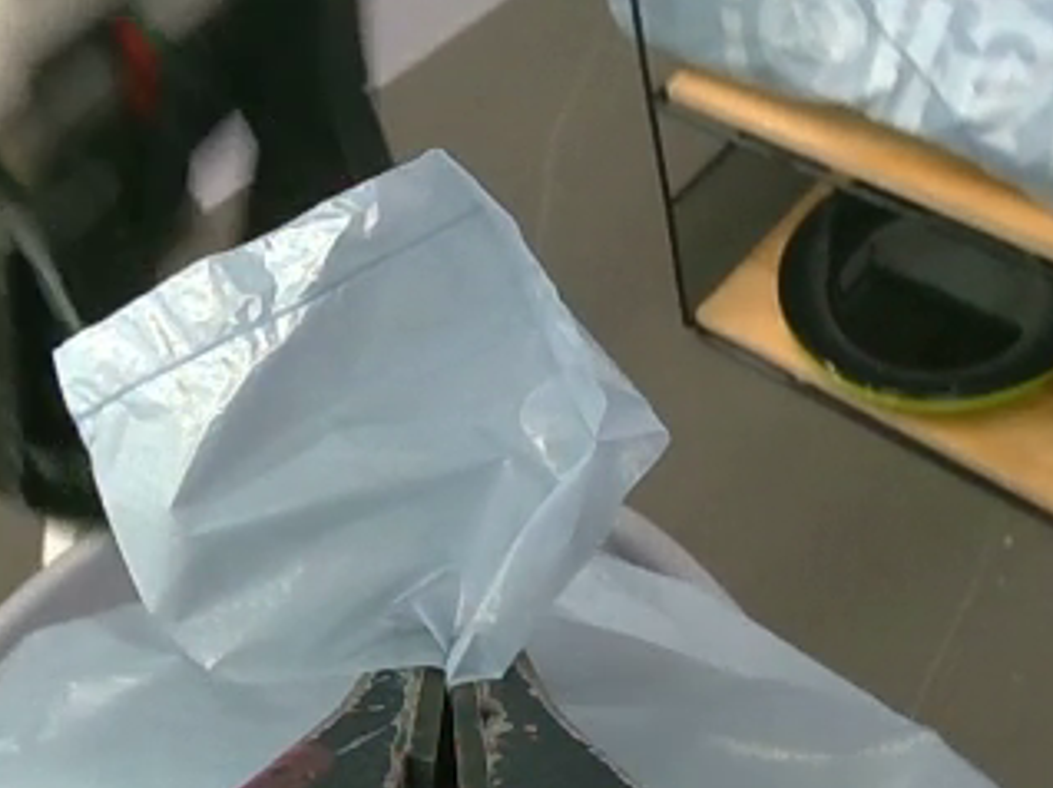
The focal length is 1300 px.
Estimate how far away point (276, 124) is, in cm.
29.0
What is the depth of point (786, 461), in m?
0.63
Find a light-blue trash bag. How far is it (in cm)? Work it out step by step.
Pixel: (365, 442)
Edges: (144, 594), (578, 327)
Apparent size = √((578 − 144)² + (594 − 327)²) = 510 px
Real size ≈ 4.5 cm
Depth = focal length × real size / apparent size = 1300 × 4.5 / 510 = 11.5 cm
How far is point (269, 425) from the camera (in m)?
0.11
